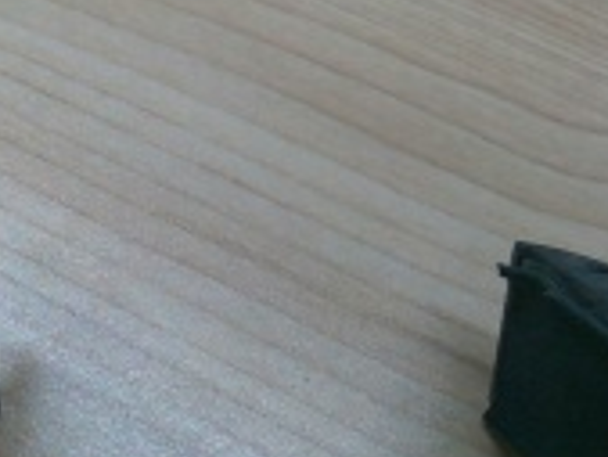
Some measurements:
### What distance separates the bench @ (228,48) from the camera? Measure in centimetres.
13.7 centimetres

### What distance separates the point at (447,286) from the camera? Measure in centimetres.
11.9 centimetres

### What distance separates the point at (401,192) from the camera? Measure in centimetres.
12.6 centimetres

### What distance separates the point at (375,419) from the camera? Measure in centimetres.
10.7 centimetres

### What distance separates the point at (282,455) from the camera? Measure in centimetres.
10.3 centimetres

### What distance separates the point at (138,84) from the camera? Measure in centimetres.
13.0 centimetres

